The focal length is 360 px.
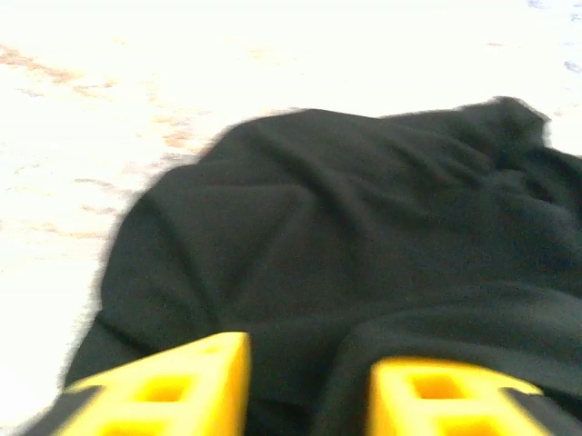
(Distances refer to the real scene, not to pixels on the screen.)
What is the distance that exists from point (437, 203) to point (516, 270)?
0.266 ft

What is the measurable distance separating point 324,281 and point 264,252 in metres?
0.04

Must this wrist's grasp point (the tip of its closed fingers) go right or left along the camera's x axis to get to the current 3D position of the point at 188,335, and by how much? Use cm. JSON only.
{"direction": "left", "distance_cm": 5.8}

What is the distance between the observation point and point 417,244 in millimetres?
277

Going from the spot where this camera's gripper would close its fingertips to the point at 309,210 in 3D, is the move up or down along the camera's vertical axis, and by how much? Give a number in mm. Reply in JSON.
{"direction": "up", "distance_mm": 41}

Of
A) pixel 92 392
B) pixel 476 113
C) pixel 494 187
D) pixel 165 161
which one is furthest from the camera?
pixel 476 113

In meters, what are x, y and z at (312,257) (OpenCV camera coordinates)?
(0.011, 0.026, 0.236)

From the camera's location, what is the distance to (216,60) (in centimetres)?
28.6

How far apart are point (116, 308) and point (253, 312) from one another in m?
0.07

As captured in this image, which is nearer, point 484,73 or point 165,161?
point 165,161

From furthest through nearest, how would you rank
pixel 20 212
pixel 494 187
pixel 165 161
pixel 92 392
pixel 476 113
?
pixel 476 113, pixel 494 187, pixel 165 161, pixel 20 212, pixel 92 392

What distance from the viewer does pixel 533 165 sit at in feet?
1.14

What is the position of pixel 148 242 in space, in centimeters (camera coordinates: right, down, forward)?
(-8.7, 1.4, 21.0)

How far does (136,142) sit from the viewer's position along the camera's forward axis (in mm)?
244

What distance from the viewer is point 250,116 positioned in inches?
11.17

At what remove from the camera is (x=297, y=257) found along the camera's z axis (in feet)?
0.76

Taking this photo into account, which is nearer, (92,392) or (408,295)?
(92,392)

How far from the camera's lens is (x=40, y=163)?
8.58 inches

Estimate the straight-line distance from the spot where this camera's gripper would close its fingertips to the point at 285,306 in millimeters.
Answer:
122

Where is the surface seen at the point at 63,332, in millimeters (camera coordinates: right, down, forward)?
(-131, 65, 199)

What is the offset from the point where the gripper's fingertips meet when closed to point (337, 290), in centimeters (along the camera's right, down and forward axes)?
(2.6, 1.1, 13.9)

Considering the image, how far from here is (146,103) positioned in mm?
254

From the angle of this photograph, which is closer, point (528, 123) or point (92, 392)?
point (92, 392)

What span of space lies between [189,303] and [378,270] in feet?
0.41

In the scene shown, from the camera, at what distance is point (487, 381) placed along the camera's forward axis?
6.5 cm

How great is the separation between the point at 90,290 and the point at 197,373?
0.17 metres

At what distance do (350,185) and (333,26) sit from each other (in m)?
0.18
